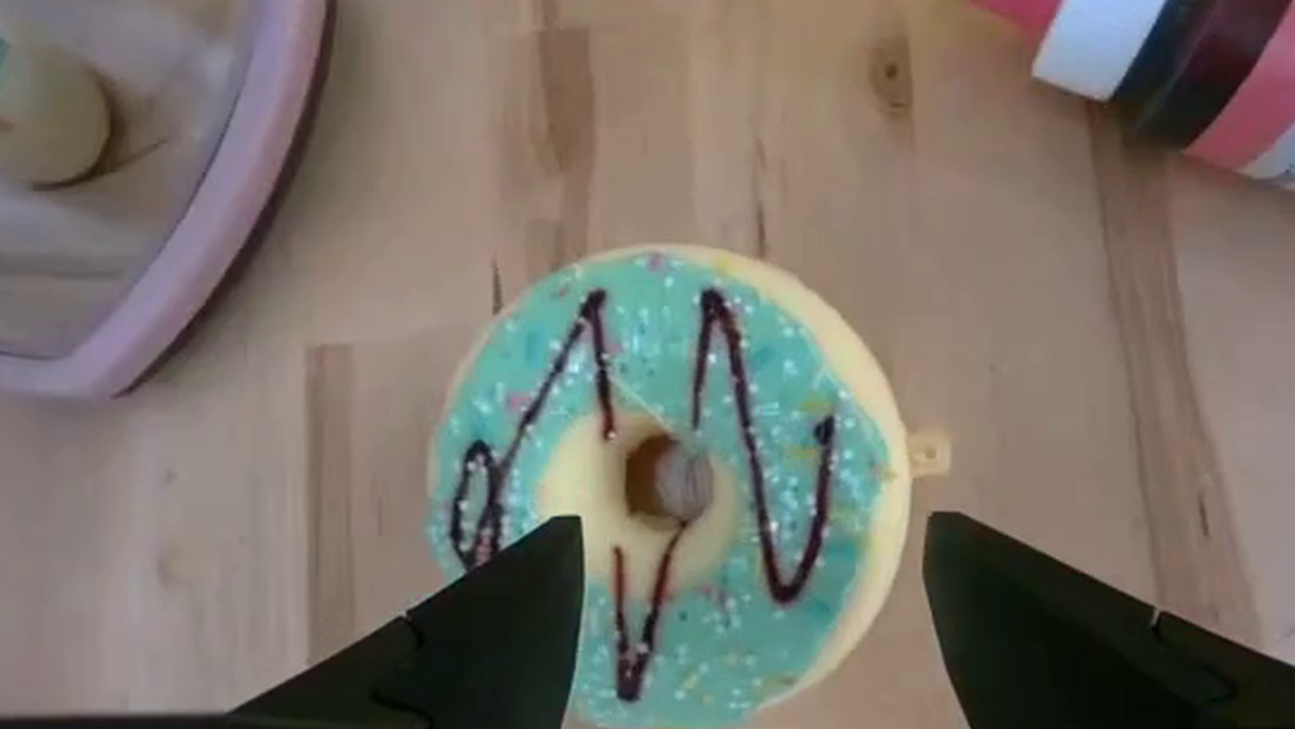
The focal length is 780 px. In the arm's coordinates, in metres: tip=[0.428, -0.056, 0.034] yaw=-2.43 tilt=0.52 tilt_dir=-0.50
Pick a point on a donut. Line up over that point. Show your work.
Donut: at (672, 409)
Going straight down, the gripper lands at: (778, 553)
Offset right in the image: about -0.018 m
Offset up in the image: about 0.022 m
Image right, in the arm's axes = (cos(yaw), sin(yaw)) = (cos(-2.43), sin(-2.43)) = (-0.757, -0.653)
Image up, in the arm's axes = (-sin(yaw), cos(yaw)) = (0.653, -0.757)
Move = offset right * image right + offset up * image up = -0.018 * (-0.757, -0.653) + 0.022 * (0.653, -0.757) = (0.028, -0.005) m
Goal = tip + move = (0.428, -0.056) + (0.028, -0.005) = (0.456, -0.061) m
Length of the move = sqrt(0.028^2 + (-0.005)^2) = 0.028 m
Lined up already (within 0.02 m)? 0.028 >= 0.02, so no
